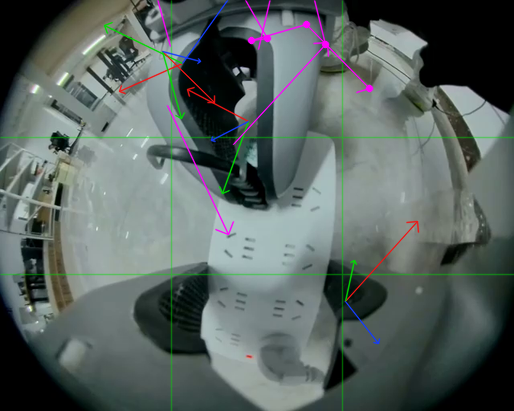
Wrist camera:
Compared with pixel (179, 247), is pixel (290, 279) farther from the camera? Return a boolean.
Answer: False
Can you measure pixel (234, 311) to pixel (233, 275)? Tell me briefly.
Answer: Roughly 2.7 centimetres in a straight line.
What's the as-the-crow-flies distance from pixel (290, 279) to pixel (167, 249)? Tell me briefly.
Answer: About 13.4 centimetres, straight-line.
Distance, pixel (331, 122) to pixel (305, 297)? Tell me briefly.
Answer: It's about 18.2 centimetres.
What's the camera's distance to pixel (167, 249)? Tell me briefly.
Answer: Close to 11.3 centimetres.
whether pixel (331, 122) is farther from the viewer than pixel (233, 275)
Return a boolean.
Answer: True
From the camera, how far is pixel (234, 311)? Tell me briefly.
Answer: Estimated at 6.5 centimetres.
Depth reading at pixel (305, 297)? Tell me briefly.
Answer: The depth is 6.5 centimetres.
